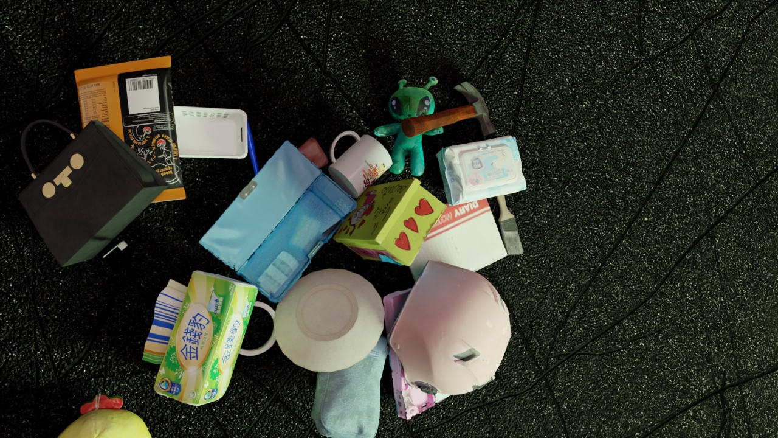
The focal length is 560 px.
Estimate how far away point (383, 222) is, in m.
0.899
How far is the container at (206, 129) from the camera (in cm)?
92.2
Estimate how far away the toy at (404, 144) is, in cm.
104.6
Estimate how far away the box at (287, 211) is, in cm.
96.3
